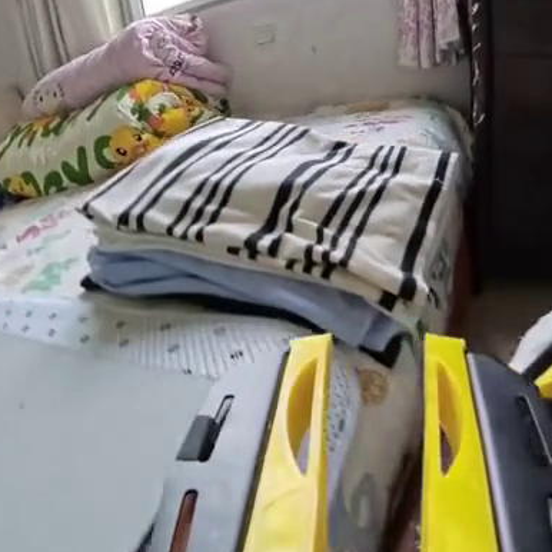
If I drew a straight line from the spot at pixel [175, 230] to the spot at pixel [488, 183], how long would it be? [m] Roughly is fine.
0.98
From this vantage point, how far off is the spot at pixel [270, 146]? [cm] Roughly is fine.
62
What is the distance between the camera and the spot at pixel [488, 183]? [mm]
1071
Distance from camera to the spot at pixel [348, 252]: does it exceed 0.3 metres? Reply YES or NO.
YES
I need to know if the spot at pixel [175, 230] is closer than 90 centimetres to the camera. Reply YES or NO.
YES
